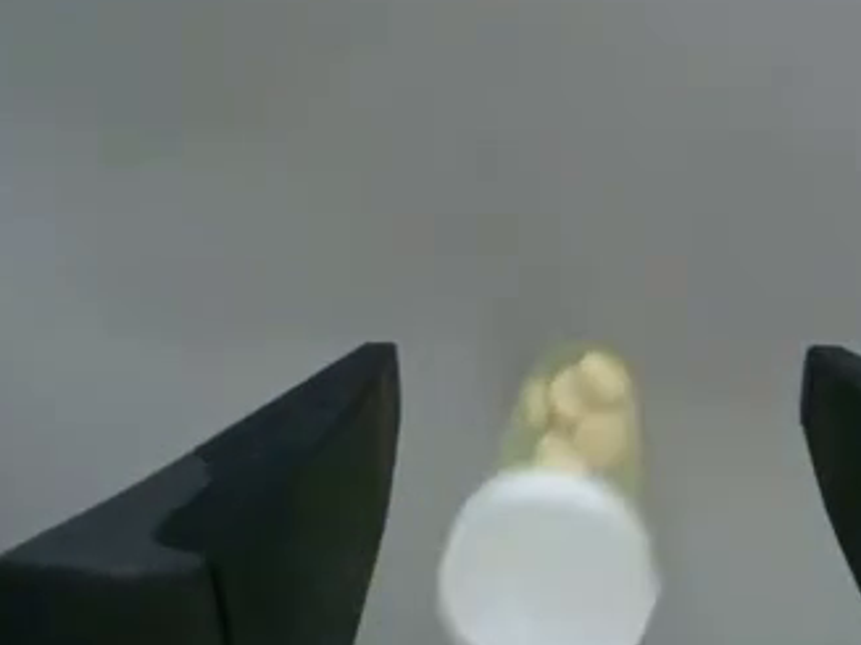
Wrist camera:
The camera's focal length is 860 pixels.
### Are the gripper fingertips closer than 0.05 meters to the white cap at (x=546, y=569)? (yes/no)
Yes

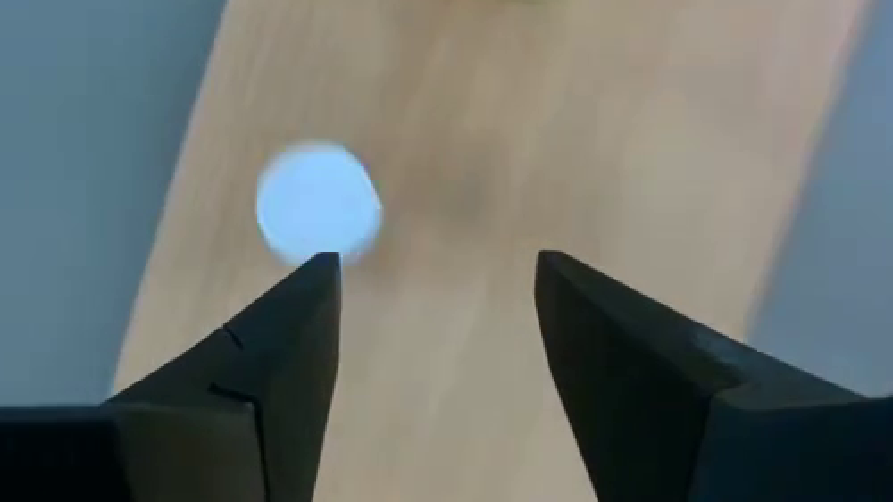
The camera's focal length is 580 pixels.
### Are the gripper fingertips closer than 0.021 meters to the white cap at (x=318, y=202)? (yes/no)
No

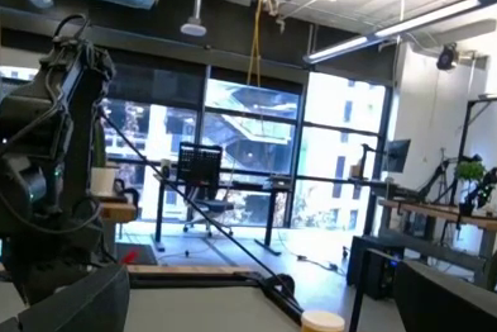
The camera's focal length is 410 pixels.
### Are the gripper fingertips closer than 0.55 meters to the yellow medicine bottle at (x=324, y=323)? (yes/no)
Yes

